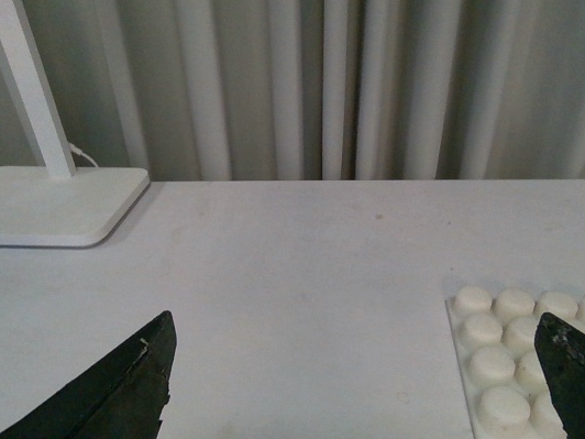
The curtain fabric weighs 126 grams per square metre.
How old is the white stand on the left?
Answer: The photo doesn't show how old the stand is, so I can't tell.
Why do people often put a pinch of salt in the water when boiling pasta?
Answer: They add it to season the pasta as it cooks.
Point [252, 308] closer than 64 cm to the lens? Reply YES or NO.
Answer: YES.
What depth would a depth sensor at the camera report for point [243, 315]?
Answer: 36.7 cm.
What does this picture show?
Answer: A pale tabletop with a white stand at the left, a white piece covered in rounded bumps at the right, a grey curtain behind, and two dark gripper fingers at the lower edges.
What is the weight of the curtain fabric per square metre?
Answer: The curtain fabric weighs 126 grams per square metre.
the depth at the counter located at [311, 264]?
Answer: 42.7 cm.
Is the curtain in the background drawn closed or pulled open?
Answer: Drawn closed.
